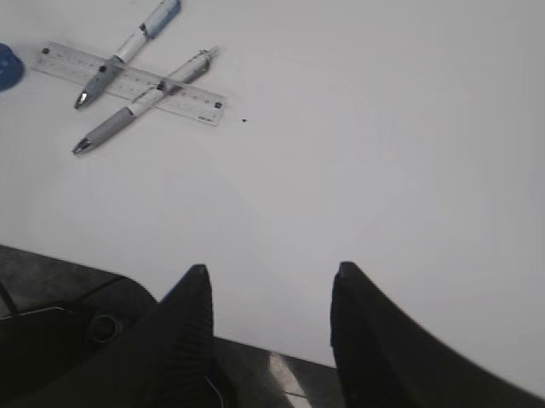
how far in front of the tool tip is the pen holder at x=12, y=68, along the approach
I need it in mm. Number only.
258

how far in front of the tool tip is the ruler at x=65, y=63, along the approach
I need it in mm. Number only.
264

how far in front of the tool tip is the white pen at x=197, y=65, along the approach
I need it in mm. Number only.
268

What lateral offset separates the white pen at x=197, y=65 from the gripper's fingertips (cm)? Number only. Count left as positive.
+5.6

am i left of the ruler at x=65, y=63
no

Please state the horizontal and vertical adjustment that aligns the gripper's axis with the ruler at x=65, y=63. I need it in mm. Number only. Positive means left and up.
(+164, +23)

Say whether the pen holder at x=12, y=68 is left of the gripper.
yes

